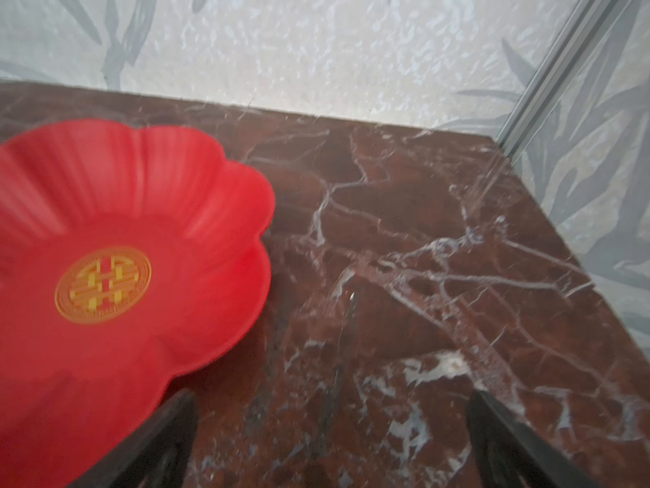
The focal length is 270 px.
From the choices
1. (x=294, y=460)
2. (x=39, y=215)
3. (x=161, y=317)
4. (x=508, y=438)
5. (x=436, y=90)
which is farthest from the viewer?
(x=436, y=90)

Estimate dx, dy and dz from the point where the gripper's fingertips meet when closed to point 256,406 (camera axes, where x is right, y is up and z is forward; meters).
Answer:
(-0.042, -0.043, 0.076)

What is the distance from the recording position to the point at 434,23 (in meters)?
0.350

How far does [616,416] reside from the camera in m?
0.192

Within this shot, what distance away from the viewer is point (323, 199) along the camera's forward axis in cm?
29.2

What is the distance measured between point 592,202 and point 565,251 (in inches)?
3.77

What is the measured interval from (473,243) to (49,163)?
38.3cm

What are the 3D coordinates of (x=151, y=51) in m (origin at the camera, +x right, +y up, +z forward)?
(-0.230, 0.240, 0.371)

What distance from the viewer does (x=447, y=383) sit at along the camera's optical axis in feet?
0.631

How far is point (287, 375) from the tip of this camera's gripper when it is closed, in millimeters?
97

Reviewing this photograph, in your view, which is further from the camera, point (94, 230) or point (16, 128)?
point (16, 128)

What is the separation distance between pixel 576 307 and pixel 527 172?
255 mm

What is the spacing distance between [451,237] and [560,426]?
0.522 feet

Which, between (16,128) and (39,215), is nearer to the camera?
(39,215)

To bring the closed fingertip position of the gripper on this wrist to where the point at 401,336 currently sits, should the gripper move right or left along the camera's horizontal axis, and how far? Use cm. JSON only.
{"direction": "right", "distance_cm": 5.8}

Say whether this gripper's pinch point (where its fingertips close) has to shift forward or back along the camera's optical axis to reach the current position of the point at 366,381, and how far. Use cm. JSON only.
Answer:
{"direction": "forward", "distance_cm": 9.2}

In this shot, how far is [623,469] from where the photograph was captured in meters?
0.172

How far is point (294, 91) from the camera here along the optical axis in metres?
0.406

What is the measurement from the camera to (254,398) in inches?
6.79

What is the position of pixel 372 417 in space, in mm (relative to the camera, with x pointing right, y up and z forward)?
(30, -103, 174)

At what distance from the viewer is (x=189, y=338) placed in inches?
6.85

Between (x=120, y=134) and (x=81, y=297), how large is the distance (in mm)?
132

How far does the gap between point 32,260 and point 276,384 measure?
204mm

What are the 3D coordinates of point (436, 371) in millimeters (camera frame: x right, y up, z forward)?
(81, -86, 196)

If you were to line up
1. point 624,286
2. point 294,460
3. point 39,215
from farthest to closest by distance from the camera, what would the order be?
point 624,286
point 39,215
point 294,460

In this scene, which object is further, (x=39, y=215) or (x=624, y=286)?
(x=624, y=286)

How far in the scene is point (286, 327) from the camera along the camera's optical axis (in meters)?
0.202
